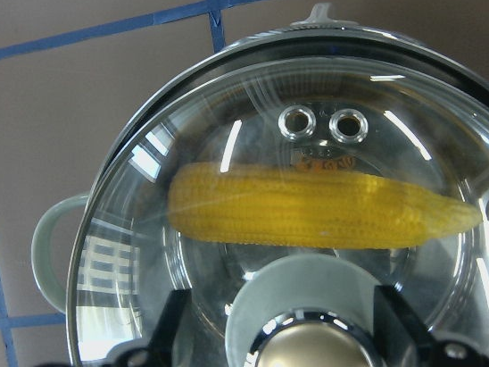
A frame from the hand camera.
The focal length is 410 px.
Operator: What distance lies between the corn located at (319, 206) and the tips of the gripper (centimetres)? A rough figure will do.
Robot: 8 centimetres.
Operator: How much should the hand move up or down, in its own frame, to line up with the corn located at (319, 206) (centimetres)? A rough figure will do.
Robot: 2 centimetres up.
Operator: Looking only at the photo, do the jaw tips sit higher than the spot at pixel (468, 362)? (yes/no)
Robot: Yes.
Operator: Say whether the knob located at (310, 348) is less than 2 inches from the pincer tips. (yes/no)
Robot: Yes.
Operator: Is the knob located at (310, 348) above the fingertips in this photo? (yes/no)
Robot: No.
